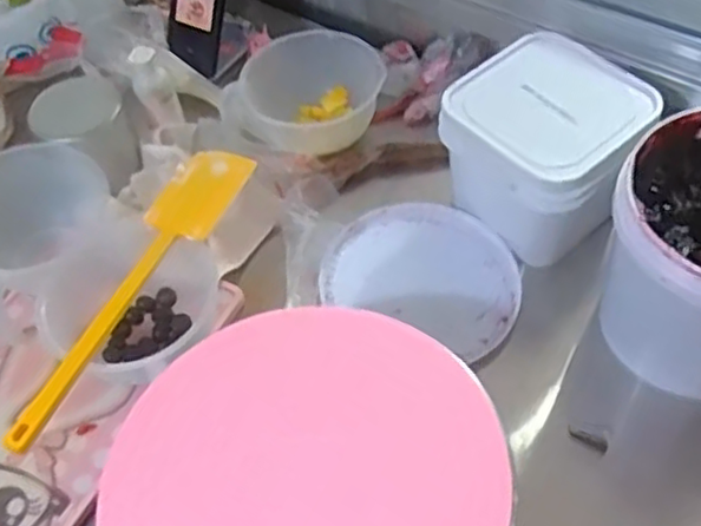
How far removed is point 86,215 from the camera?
85.2 cm

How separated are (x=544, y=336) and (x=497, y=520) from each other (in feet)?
1.122

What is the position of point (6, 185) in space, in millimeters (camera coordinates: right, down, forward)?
(-345, -77, 804)

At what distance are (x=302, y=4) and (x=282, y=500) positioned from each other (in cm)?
74.8

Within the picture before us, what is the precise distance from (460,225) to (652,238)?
0.251 m

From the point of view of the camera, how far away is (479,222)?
81.9 cm

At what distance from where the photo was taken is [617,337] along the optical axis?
785 mm

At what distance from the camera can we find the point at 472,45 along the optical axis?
3.006 feet

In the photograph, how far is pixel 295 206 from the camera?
2.589 ft

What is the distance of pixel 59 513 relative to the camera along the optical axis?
675mm

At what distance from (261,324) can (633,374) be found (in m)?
0.407

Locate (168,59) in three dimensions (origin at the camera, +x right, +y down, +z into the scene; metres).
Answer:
(-0.217, -0.242, 0.949)

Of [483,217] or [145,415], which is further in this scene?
[483,217]

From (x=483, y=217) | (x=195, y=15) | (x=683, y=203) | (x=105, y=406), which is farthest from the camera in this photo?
(x=195, y=15)

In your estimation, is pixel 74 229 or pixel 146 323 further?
pixel 74 229

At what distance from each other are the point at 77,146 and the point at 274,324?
0.372 metres

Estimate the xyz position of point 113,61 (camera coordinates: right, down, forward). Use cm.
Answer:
(-29.6, -25.2, 100.3)

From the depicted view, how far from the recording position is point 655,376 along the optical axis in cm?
77.3

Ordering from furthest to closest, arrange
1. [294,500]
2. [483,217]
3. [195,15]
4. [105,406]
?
[195,15]
[483,217]
[105,406]
[294,500]

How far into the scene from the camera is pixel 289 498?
0.551 meters

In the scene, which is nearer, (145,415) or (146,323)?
(145,415)

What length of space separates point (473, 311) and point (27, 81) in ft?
2.075

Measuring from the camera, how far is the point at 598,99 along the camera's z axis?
2.464 ft
